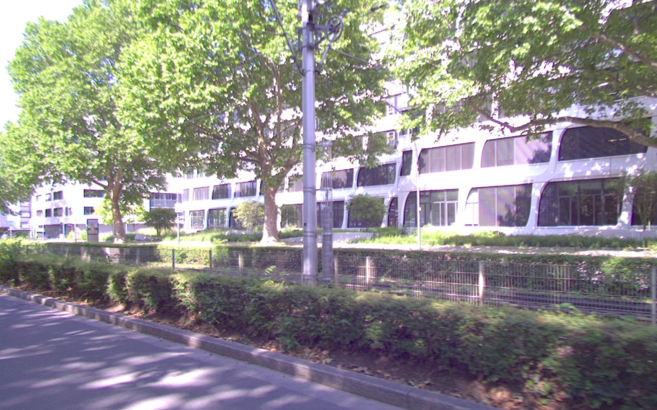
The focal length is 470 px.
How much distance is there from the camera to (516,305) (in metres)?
8.47

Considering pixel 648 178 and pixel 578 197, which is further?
pixel 578 197

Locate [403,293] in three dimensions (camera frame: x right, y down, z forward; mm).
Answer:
(1659, 1891, 10188)

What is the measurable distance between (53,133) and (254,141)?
25.4 m

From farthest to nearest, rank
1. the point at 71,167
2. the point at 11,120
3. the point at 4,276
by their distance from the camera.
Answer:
1. the point at 11,120
2. the point at 71,167
3. the point at 4,276

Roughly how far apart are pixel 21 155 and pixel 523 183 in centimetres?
4564

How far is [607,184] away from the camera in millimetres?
25206

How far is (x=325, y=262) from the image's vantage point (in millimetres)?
10364

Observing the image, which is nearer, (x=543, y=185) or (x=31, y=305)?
(x=31, y=305)

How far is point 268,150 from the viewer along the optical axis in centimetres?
3761

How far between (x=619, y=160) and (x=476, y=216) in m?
10.5

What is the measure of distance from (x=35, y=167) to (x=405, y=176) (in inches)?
1363

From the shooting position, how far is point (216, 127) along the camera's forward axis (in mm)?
35306

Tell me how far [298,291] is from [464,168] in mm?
29302

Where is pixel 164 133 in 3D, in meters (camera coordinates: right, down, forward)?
(-11.28, -4.75, 32.85)

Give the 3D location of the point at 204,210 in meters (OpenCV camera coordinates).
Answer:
(-19.20, 0.84, 73.13)

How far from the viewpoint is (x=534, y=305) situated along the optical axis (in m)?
8.08

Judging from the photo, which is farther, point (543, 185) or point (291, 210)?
point (291, 210)

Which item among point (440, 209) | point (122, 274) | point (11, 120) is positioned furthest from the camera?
point (11, 120)

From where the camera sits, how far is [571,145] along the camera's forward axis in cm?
3192

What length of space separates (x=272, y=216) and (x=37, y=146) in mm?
25560

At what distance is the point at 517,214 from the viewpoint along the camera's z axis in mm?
34314

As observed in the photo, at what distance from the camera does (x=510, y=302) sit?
860cm
